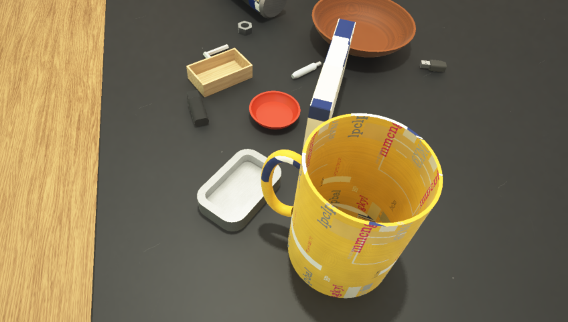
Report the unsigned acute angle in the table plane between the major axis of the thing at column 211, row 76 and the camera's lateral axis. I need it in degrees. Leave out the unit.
37
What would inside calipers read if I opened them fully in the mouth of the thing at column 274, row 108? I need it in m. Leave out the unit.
0.06
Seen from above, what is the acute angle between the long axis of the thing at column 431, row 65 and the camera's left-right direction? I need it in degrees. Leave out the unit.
5
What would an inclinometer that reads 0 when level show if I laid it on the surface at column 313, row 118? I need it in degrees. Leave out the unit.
90
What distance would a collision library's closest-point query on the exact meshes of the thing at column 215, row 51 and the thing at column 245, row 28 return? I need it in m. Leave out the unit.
0.04
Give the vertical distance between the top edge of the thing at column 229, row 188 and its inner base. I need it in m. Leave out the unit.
0.01
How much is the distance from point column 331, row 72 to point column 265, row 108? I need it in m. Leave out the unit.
0.11
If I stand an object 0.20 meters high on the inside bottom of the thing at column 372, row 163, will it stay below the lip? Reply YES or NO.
NO
